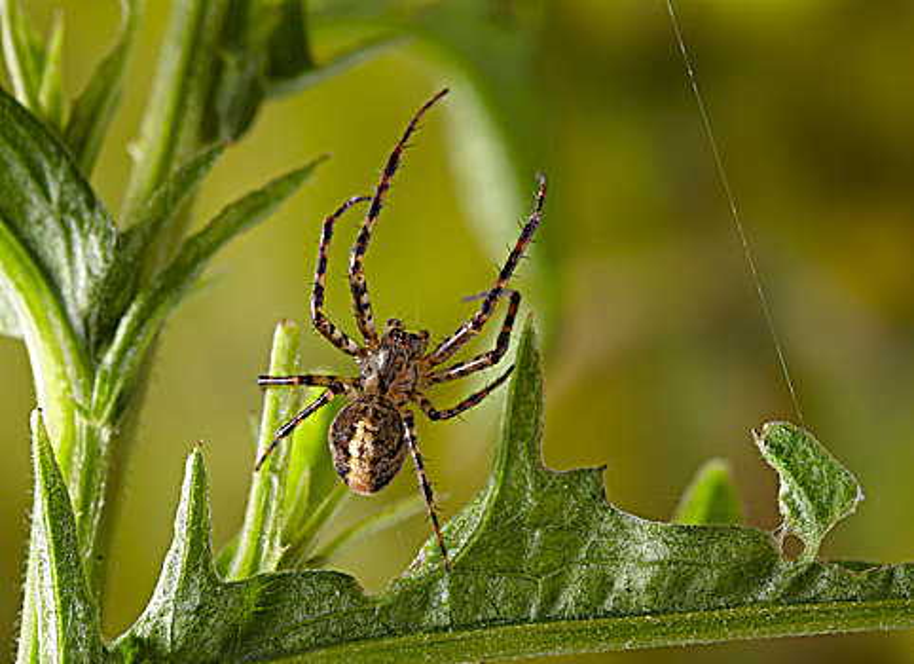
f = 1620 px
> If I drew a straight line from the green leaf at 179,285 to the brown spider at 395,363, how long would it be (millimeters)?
23 mm
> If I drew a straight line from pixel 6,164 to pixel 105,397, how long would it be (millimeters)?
11 mm
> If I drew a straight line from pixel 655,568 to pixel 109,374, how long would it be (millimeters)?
24 mm
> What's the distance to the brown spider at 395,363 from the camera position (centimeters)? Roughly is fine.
9 cm
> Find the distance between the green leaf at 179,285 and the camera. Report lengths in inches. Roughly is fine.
3 in
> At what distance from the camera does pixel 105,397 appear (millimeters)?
68 mm
